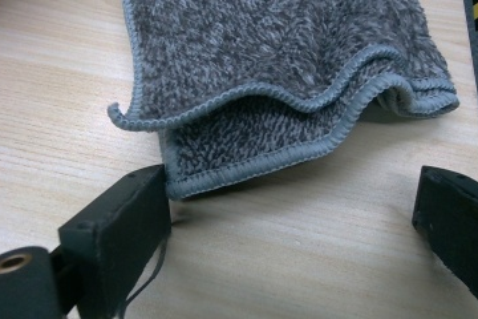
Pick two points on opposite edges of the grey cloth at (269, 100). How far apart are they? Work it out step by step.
True span ≈ 11.1 cm
Opposite edges: (132, 100), (458, 100)
Span in pixels = 458 - 132 = 326 px
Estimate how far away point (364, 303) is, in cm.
8.9
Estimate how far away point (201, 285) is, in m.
0.091
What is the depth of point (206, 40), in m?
0.101
